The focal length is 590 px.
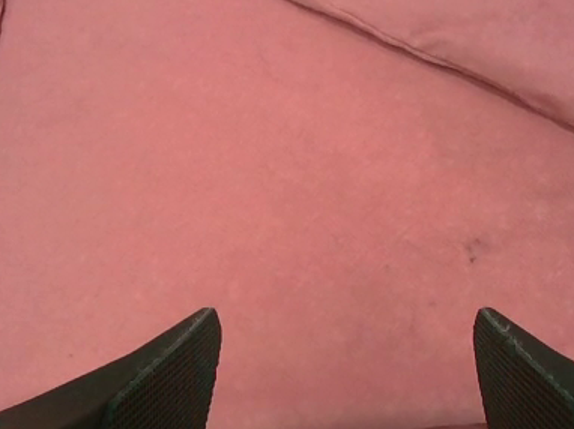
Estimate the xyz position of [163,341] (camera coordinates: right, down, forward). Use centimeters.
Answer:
(-2.5, 2.6, 12.1)

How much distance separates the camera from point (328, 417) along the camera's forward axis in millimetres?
236

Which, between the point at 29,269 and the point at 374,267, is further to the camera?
the point at 29,269

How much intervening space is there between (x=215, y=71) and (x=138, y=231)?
8.1 cm

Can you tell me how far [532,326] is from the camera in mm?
224

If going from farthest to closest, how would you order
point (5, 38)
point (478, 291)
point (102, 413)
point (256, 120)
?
point (5, 38)
point (256, 120)
point (478, 291)
point (102, 413)

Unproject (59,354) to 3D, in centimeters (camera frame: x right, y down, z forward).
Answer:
(-10.0, 6.3, 26.9)

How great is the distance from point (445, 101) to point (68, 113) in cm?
17.6

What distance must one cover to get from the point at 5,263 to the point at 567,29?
0.883 ft

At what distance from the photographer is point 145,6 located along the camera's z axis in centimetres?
29.6

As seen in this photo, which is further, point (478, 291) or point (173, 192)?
point (173, 192)

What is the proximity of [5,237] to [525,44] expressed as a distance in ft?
0.813

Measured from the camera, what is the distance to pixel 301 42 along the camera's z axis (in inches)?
10.71

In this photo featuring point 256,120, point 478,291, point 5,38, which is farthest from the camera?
point 5,38

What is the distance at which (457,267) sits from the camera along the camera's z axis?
0.236 metres

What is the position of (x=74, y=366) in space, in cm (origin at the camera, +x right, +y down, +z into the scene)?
(-9.3, 6.7, 26.6)

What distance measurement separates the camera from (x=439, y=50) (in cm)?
24.8

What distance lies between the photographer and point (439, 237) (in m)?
0.240

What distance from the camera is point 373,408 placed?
0.232 metres

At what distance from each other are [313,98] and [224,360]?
121mm

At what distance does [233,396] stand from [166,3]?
186 millimetres

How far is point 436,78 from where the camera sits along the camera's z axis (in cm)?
25.4

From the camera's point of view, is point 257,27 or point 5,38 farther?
point 5,38
